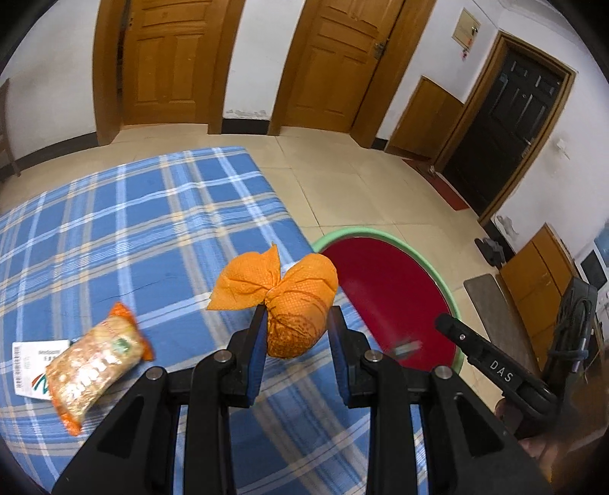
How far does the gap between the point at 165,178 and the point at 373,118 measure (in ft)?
6.665

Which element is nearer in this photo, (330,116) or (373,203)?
(373,203)

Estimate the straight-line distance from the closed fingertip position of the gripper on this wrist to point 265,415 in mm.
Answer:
83

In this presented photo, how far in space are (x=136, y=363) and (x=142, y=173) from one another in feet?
0.820

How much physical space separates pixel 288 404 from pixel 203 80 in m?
1.877

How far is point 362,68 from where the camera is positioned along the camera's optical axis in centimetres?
152.6

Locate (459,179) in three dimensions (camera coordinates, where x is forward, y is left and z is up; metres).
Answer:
(2.080, -1.749, 0.805)

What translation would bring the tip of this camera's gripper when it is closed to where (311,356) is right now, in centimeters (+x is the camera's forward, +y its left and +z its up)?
(4.0, -0.8, -4.7)

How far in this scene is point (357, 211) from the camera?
1.280 metres

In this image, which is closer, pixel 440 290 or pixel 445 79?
pixel 440 290

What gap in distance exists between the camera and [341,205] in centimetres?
126.6

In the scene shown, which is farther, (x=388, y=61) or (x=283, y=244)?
(x=388, y=61)

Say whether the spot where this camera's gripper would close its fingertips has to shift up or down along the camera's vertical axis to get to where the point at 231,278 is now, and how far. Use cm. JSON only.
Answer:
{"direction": "up", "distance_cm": 2.0}

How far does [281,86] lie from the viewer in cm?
132.5

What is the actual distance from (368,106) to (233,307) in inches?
87.78

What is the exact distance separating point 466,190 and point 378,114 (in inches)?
50.19

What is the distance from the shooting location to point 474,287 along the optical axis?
1.147m

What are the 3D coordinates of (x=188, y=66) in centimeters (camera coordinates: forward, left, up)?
(112.7, 81.2, 132.7)

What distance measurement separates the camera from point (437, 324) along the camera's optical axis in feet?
0.638

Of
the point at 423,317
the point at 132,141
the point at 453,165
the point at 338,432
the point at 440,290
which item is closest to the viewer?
the point at 338,432

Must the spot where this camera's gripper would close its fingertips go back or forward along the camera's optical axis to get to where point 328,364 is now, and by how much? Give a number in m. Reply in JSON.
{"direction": "forward", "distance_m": 0.038}

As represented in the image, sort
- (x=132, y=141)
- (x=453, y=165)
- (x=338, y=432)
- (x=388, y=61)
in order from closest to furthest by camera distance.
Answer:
(x=338, y=432) < (x=132, y=141) < (x=388, y=61) < (x=453, y=165)

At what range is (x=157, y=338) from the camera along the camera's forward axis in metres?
0.145

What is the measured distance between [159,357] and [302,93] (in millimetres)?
2002

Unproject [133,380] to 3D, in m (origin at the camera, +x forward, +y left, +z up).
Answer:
(0.118, 0.123, -0.094)

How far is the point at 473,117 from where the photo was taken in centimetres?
169.8

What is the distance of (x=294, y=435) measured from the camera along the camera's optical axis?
12.8 centimetres
